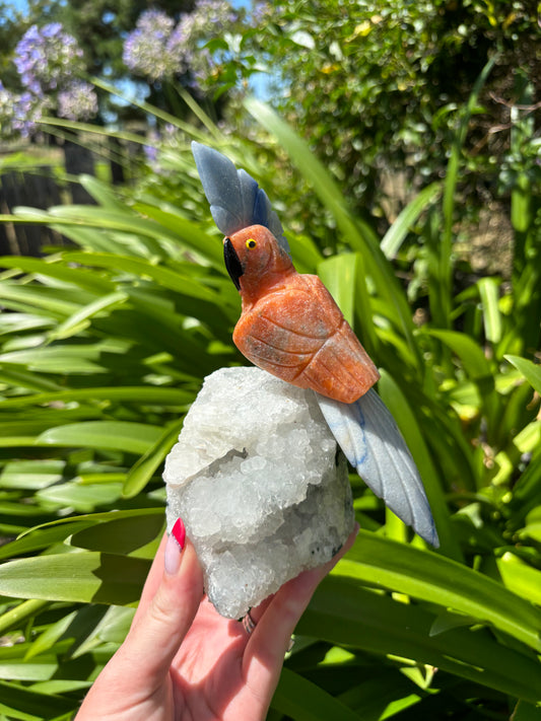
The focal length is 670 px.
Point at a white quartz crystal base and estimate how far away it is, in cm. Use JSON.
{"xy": [257, 486], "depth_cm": 25.2}
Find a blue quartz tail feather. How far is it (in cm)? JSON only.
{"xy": [381, 457], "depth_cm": 23.3}
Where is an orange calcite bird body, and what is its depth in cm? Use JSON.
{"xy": [293, 320], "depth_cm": 24.2}
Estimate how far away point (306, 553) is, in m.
0.267
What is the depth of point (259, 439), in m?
0.263
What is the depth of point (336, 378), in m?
0.239
